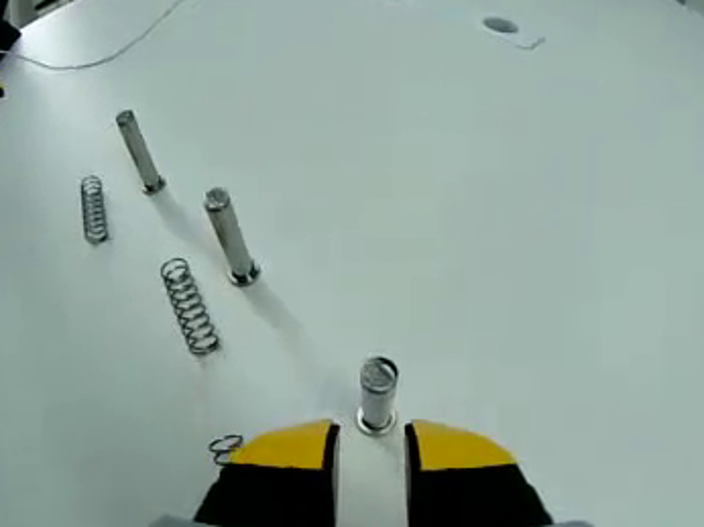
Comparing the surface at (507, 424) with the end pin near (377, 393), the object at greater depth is the surface at (507, 424).
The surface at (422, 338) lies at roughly 0.196 m from the camera.
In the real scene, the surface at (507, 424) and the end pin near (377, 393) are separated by 0.076 m, point to point.
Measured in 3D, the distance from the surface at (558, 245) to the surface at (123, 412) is 0.244 m.
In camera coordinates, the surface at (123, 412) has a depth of 0.174 m.
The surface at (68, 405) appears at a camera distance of 0.174 m.
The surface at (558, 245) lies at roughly 0.223 m from the camera.
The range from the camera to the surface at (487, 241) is 0.227 m.
